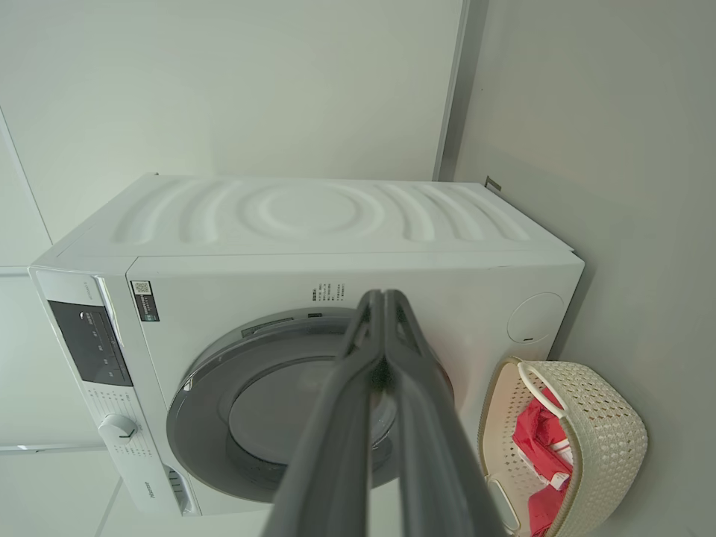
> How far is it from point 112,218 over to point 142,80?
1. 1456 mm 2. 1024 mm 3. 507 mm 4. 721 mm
3
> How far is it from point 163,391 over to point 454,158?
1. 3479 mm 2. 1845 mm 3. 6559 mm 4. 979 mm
4
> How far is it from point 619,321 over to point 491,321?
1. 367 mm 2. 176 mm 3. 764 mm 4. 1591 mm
2
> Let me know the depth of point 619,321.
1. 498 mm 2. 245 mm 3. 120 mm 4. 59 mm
1
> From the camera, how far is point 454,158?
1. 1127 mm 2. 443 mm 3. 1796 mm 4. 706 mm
1
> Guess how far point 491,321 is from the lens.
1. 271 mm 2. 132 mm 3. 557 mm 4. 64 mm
3
